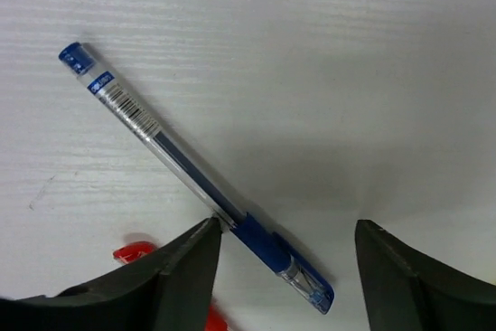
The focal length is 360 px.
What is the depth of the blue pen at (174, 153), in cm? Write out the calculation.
Physical span ≈ 14.5 cm
Opposite edges: (65, 48), (330, 305)
Apparent span = √((330 - 65)² + (305 - 48)²) = 369 px
Depth = focal length × physical span / apparent span = 360 × 14.5 / 369 = 14.1 cm
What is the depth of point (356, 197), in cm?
14.5
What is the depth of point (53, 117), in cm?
12.3
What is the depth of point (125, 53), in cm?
11.4
